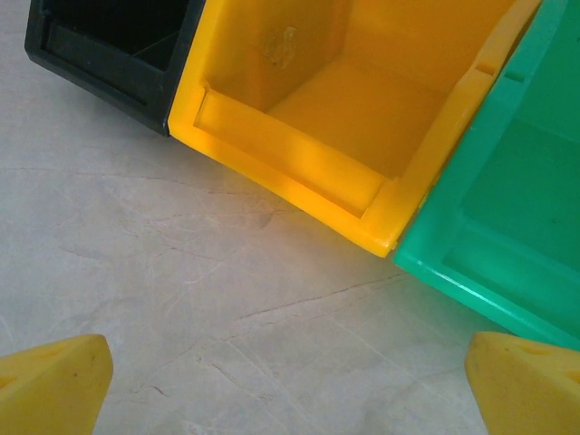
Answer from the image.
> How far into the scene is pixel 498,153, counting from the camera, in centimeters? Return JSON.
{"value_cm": 21.8}
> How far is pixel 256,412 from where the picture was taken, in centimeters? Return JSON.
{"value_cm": 13.0}
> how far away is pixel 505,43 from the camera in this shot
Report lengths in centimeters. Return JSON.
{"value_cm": 14.0}
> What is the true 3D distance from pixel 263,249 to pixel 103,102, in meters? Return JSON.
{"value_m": 0.157}
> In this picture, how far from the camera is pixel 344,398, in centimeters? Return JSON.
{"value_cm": 13.4}
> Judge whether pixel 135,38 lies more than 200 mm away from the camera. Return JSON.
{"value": true}
